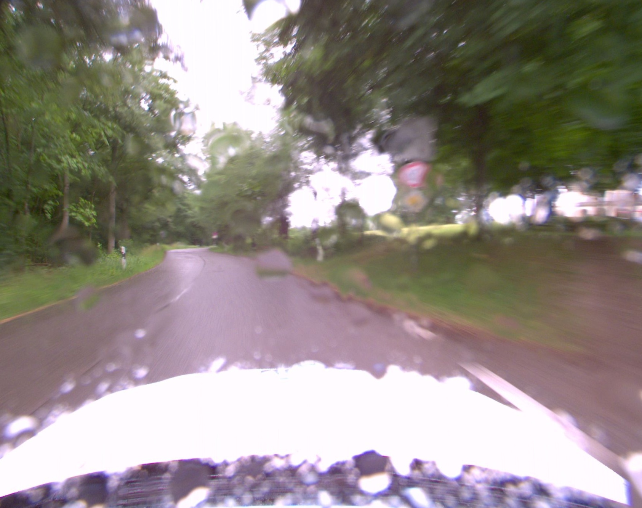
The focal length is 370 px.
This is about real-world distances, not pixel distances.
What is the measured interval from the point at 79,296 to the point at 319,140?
300 inches

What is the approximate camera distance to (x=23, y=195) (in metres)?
14.0

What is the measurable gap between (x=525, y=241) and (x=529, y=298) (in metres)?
3.10

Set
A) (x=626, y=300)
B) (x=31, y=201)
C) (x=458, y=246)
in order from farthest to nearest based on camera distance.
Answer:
1. (x=31, y=201)
2. (x=458, y=246)
3. (x=626, y=300)

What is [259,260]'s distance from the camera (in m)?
20.1

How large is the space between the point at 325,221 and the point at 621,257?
608 inches

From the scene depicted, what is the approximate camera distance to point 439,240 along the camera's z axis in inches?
449

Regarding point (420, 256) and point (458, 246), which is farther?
point (420, 256)

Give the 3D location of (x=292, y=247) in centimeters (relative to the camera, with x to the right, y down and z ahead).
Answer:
(-203, -48, 2431)

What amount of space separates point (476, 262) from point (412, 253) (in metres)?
1.98

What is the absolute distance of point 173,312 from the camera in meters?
6.69

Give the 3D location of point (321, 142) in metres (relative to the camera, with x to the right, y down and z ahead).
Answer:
(-0.05, -3.10, 10.23)

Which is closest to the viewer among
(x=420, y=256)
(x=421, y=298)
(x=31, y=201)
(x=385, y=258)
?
(x=421, y=298)

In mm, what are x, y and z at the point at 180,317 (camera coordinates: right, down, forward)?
(-2532, 1097, 6429)

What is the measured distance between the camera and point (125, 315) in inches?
255

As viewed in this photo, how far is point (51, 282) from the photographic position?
30.6 ft

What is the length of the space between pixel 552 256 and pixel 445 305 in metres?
2.60

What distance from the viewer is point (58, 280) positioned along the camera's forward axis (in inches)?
410

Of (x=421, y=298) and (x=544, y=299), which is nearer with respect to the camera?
(x=544, y=299)

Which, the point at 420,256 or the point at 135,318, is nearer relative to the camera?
the point at 135,318

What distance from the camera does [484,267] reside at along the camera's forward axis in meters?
7.92

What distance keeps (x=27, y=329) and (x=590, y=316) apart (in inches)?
332

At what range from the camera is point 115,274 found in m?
11.9
